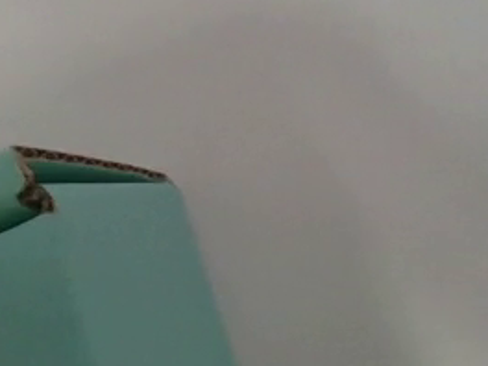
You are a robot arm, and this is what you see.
> Is the spot at <359, 298> less than 10 inches out from the lens?
Yes
> Find out if the spot at <379, 293> is farther than 6 inches from the camera
No
> In this picture, how far from the camera is the spot at <333, 150>?
About 4.2 inches
> Estimate how far the spot at <233, 348> lies from the spot at <383, 3> in the physical scene.
About 2.2 inches
> Depth estimate for the spot at <233, 348>, please.
About 4.4 inches
